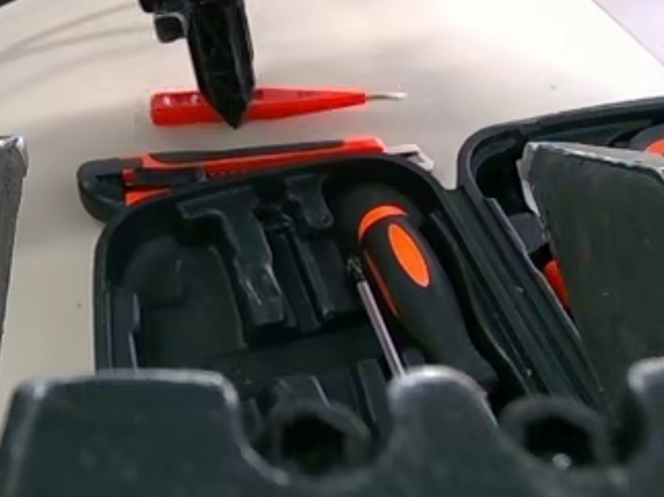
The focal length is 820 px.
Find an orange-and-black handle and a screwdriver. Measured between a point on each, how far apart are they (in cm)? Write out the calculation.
Orange-and-black handle: at (372, 215), depth ≈ 30.4 cm
Screwdriver: at (184, 108), depth ≈ 36.4 cm
Offset in the image plane ≈ 8.4 cm
Depth offset = 36.4 - 30.4 = 6.0 cm
Total distance = √(offset in the image plane² + depth offset²) = √(8.4² + 6.0²) = 10.3 cm
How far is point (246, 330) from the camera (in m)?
0.283
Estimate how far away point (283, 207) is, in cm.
31.5
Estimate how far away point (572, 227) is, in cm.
9.1
